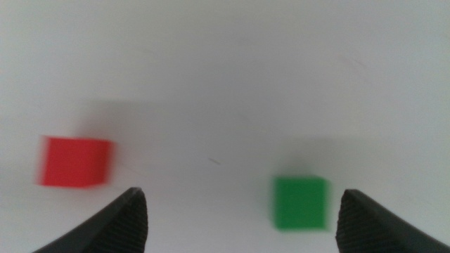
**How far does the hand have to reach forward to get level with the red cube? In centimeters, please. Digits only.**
15.7

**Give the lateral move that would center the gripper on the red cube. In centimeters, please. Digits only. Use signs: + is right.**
-14.0

